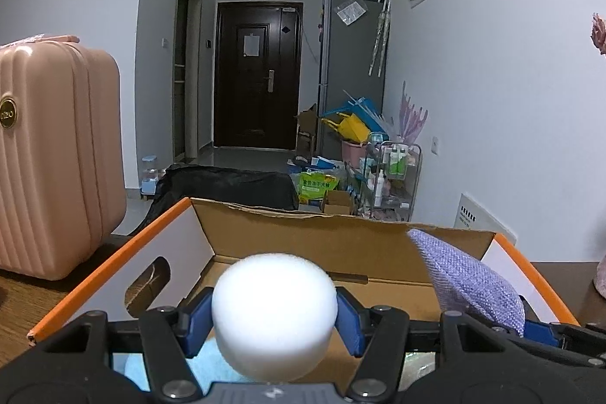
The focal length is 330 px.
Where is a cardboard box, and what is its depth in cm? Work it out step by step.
Position in the image: (336, 201)
Endpoints: (322, 202), (353, 203)
Size in pixels = √((353 − 322)² + (203 − 202)²) = 31 px
Physical size ≈ 19.3 cm
Distance from the camera = focal length × physical size / size in pixels = 330 × 19.3 / 31 = 205.5 cm
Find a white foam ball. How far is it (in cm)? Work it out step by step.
Position in the image: (273, 303)
Endpoints: (213, 318), (336, 318)
Size in pixels = 336 − 213 = 123 px
Physical size ≈ 4.8 cm
Distance from the camera = focal length × physical size / size in pixels = 330 × 4.8 / 123 = 12.9 cm
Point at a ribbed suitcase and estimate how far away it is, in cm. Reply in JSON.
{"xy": [27, 188], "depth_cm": 22.0}
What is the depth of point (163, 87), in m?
2.76
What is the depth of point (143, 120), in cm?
248.7
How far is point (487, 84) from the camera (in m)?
0.98
